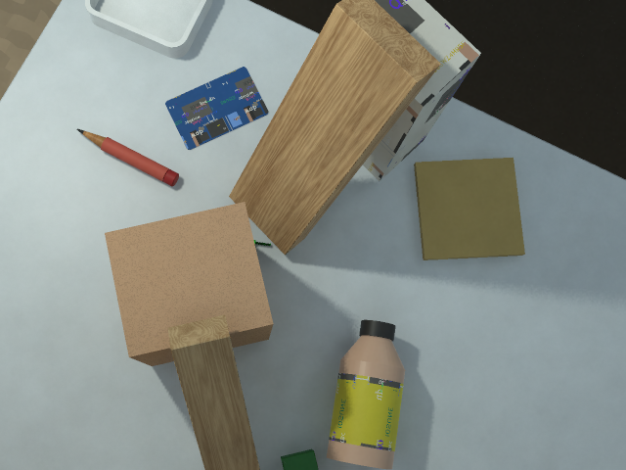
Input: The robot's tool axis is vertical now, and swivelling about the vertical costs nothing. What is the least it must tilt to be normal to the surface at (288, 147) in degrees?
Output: 66 degrees
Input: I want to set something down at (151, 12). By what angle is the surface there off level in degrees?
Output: 0 degrees
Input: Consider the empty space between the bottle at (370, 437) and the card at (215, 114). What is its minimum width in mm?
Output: 216 mm
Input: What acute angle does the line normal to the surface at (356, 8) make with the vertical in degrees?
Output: 24 degrees
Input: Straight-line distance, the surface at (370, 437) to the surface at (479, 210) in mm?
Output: 236 mm
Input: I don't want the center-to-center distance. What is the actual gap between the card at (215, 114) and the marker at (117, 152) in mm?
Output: 27 mm
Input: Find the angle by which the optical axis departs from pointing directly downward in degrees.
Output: 13 degrees
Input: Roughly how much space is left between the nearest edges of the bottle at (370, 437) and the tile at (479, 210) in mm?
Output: 73 mm
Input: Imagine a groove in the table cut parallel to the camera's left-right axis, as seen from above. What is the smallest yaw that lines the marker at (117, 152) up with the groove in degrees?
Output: 27 degrees
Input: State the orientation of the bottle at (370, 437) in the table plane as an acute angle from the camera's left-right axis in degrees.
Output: 81 degrees
